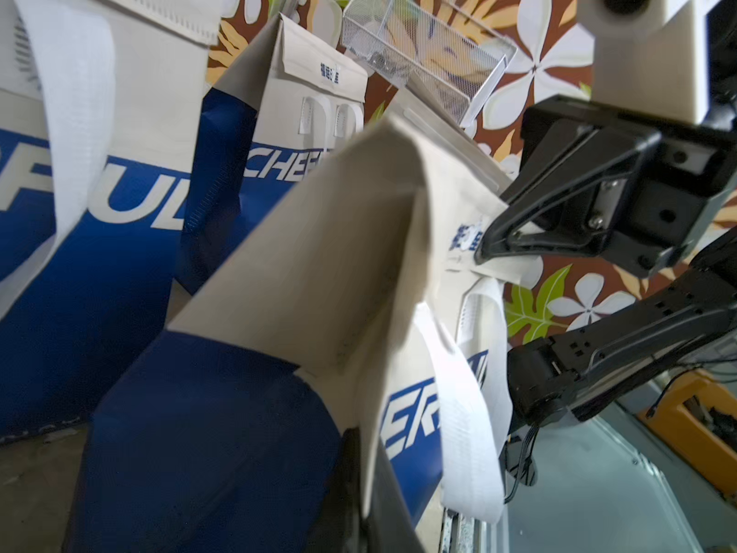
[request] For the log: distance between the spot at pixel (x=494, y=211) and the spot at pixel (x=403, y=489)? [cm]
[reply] Measured point to point, the spot at pixel (x=494, y=211) and the spot at pixel (x=403, y=489) are 12.9 centimetres apart.
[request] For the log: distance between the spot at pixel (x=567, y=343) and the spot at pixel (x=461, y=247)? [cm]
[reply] Measured point to point, the spot at pixel (x=567, y=343) and the spot at pixel (x=461, y=247) are 34.6 centimetres apart.
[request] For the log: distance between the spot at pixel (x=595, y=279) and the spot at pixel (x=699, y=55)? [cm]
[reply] Measured point to point, the spot at pixel (x=595, y=279) and the spot at pixel (x=699, y=55) are 60.5 centimetres apart.
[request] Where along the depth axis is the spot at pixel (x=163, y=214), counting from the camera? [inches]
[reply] Along the camera's viewing axis, the spot at pixel (x=163, y=214) is 6.1 inches out.
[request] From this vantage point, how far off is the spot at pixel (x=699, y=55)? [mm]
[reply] Along the camera's viewing axis, the spot at pixel (x=699, y=55) is 129 millimetres out.
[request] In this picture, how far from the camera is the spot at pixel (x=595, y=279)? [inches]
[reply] From the lens, the spot at pixel (x=595, y=279) is about 24.9 inches away.
